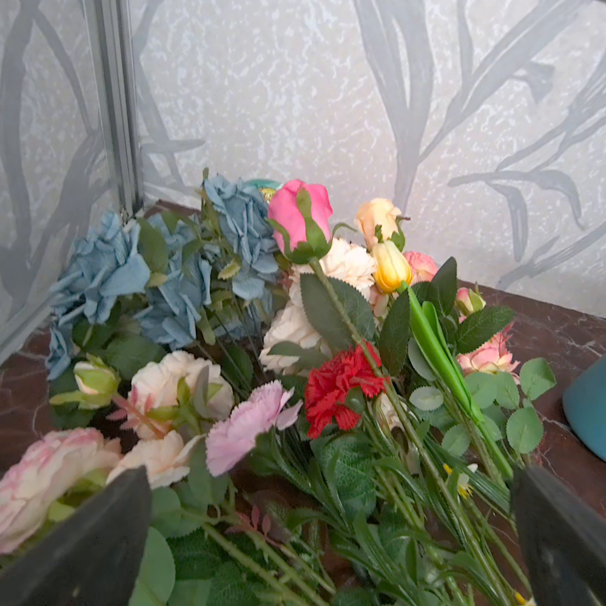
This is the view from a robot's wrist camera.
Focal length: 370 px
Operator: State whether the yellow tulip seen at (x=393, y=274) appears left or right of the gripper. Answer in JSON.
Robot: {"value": "right"}
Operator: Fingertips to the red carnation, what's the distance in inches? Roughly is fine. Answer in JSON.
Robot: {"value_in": 6}
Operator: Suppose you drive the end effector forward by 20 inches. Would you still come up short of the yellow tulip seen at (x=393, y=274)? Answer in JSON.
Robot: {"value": false}
